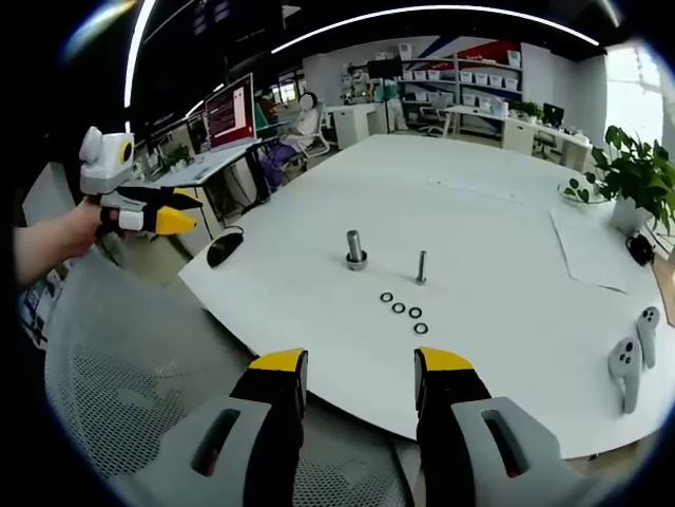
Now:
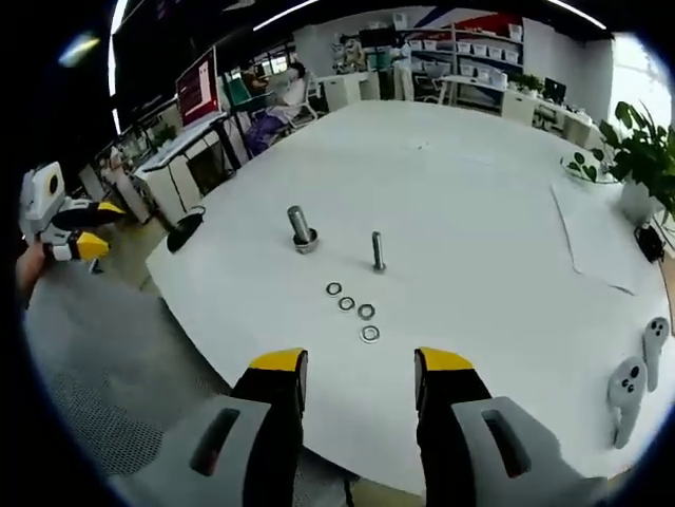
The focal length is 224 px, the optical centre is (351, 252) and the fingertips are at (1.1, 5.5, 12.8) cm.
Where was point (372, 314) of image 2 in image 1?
[420, 314]
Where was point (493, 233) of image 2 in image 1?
[504, 253]
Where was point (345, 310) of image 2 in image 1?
[398, 312]
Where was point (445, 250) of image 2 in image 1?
[470, 266]
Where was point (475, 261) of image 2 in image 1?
[493, 274]
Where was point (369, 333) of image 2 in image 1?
[420, 329]
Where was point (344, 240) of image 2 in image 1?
[388, 259]
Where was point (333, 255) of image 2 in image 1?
[381, 271]
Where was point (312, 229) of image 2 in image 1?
[363, 251]
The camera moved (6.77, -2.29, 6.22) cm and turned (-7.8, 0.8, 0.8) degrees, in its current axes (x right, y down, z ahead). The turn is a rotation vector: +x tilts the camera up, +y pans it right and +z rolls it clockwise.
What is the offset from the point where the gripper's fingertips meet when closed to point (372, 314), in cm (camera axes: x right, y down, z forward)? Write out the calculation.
In image 1: (420, 314)
Lens distortion: too large to triangulate
Depth ≈ 23.4 cm
Right of the camera ≈ 2.3 cm
Down from the camera ≈ 6.6 cm
From the fingertips = (right, down, depth) - fingertips = (2.3, 6.6, 23.4) - (1.1, 5.5, 12.8) = (1.2, 1.1, 10.6) cm
Would the fingertips close on that exact spot? no
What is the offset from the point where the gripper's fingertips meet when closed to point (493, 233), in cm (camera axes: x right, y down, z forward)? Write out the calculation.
In image 1: (504, 253)
Lens distortion: too large to triangulate
Depth ≈ 28.1 cm
Right of the camera ≈ 20.8 cm
Down from the camera ≈ -2.8 cm
From the fingertips = (right, down, depth) - fingertips = (20.8, -2.8, 28.1) - (1.1, 5.5, 12.8) = (19.7, -8.3, 15.3) cm
Would the fingertips close on that exact spot? no
